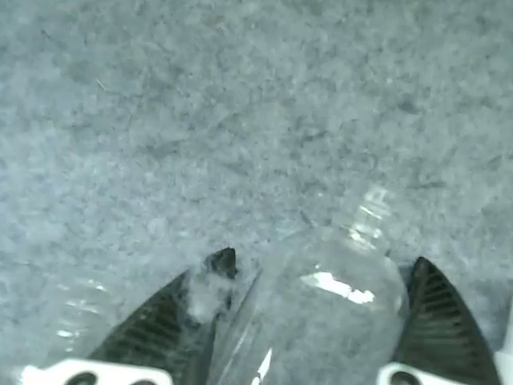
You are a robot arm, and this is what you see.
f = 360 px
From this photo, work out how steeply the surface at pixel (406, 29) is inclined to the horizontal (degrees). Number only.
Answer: 0
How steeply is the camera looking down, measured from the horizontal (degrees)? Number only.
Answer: 80
